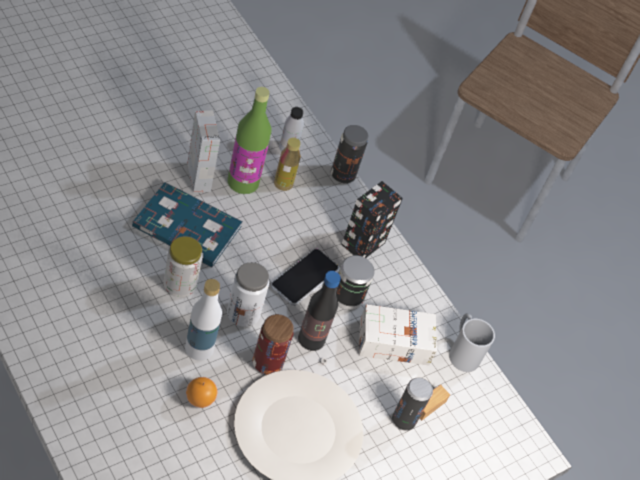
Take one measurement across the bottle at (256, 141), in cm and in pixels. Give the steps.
Actual size ≈ 7.3 cm
Edges: (236, 137), (268, 144)
Size in pixels = √((268 − 236)² + (144 − 137)²) = 33 px
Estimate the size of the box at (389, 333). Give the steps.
Actual size ≈ 16.2 cm
Edges: (360, 329), (436, 340)
Size in pixels = √((436 − 360)² + (340 − 329)²) = 77 px
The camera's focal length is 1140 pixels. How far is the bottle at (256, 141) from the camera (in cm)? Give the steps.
Distance = focal length × actual size / size in pixels = 1140 × 7.3 / 33 = 252.2 cm
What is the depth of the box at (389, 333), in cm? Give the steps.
Distance = focal length × actual size / size in pixels = 1140 × 16.2 / 77 = 239.8 cm
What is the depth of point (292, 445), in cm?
227.9
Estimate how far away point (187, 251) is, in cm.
236.2
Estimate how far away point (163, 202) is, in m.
2.573
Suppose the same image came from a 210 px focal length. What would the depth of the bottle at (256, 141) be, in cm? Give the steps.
Distance = focal length × actual size / size in pixels = 210 × 7.3 / 33 = 46.5 cm
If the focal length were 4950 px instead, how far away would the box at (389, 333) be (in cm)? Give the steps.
Distance = focal length × actual size / size in pixels = 4950 × 16.2 / 77 = 1041.4 cm
